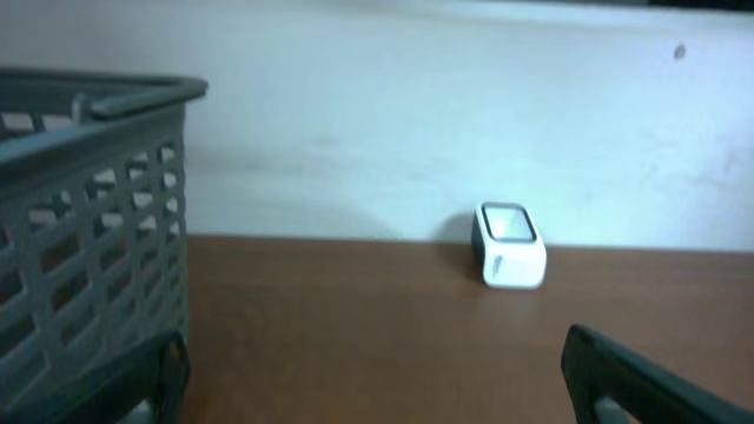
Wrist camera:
Q: Ignoring left-right and up-down, how far ahead of the fingers along the approach axis is the basket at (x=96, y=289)? Answer in a sentence.
A: It's 10.2 centimetres.
Q: Estimate the left/right move needed to align the gripper with the basket. Answer in a sentence.
A: My estimate is 15.9 centimetres left.
